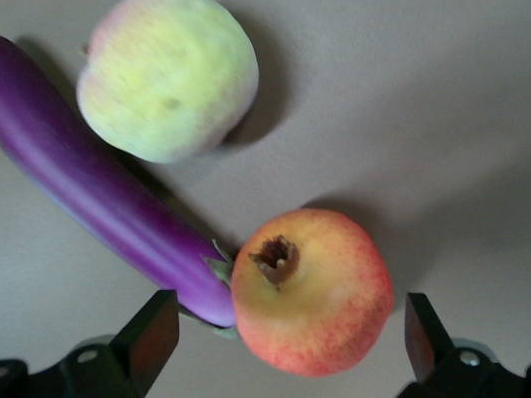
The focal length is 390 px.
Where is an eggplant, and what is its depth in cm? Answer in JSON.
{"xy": [45, 138], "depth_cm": 21.1}
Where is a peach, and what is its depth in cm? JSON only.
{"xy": [168, 80], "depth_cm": 15.5}
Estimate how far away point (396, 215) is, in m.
0.22
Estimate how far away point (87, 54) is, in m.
0.16
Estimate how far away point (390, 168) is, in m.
0.21
